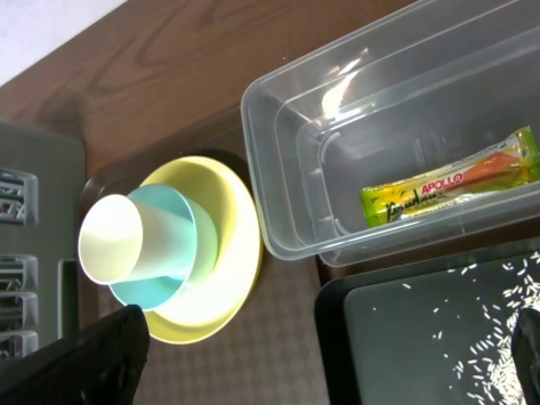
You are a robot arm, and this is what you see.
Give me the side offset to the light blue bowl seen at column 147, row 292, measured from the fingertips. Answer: left 17.4 centimetres
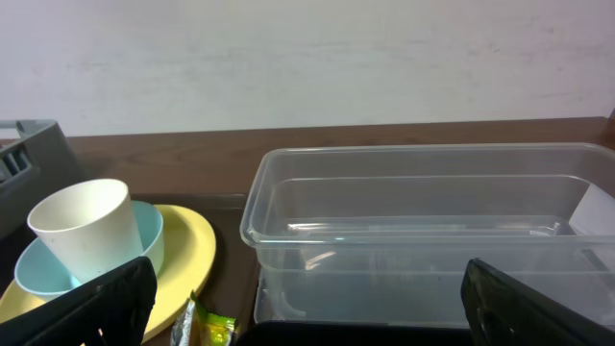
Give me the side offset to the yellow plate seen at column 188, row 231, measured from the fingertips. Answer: left 13.1 centimetres
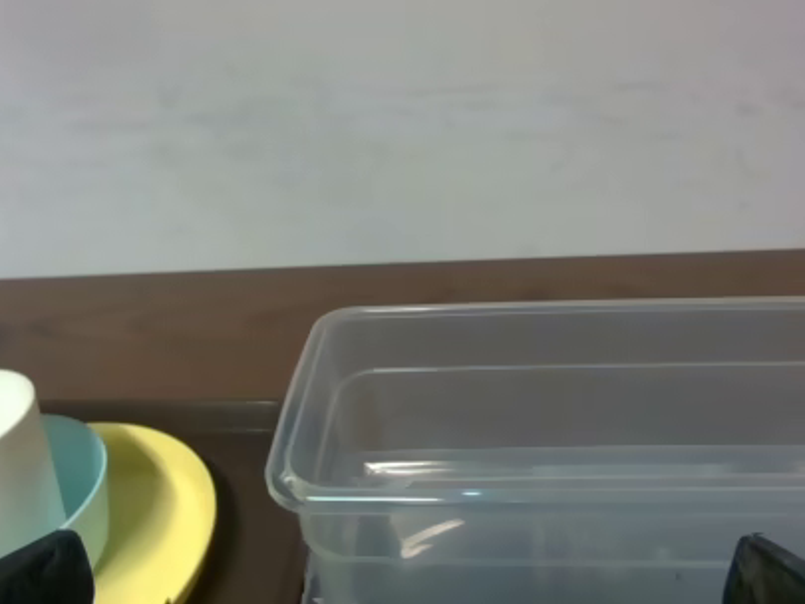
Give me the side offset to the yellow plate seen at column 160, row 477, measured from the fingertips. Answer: left 13.1 centimetres
